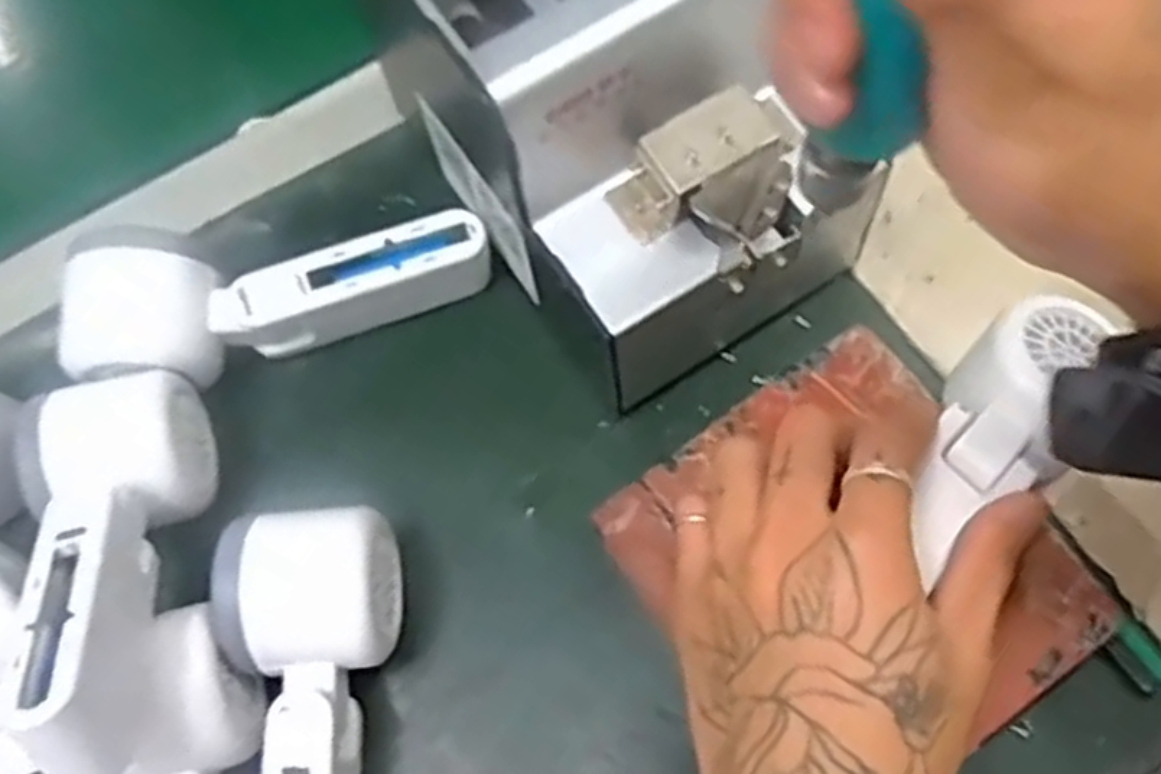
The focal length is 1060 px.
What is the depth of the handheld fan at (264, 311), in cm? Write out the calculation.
Edge pixels: (59, 308), (488, 283)
Physical size ≈ 17.5 cm
Size in pixels = √((488 - 59)² + (308 - 283)²) = 430 px
Depth = focal length · physical size / size in pixels = 1060 · 17.5 / 430 = 43.1 cm
